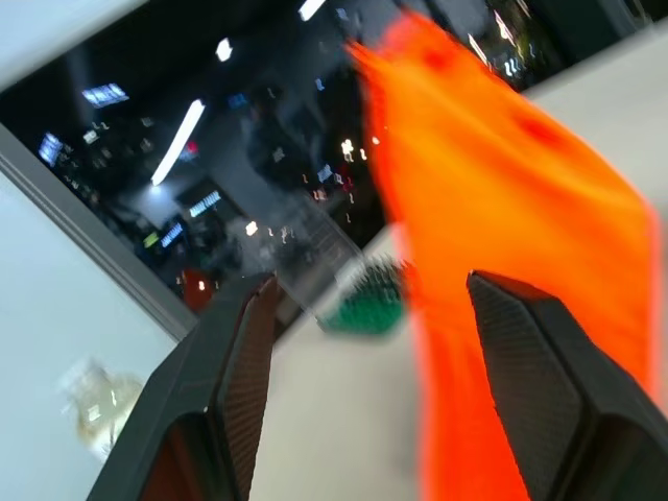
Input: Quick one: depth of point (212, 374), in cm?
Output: 6.4
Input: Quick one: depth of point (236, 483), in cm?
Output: 6.7
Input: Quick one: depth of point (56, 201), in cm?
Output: 78.8
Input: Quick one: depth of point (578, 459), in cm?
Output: 6.2
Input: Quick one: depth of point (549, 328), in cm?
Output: 7.0
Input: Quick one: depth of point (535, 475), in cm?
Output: 7.2
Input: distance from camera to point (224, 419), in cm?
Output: 6.1
